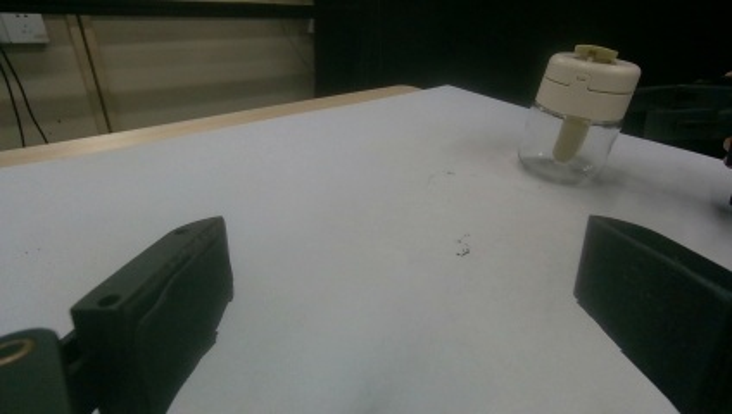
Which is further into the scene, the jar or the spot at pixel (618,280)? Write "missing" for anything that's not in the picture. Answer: the jar
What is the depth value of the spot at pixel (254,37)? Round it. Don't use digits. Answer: one hundred fifty-eight centimetres
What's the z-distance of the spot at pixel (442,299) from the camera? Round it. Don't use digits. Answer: twenty-three centimetres
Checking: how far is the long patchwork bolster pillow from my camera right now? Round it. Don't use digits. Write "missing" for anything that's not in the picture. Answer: missing
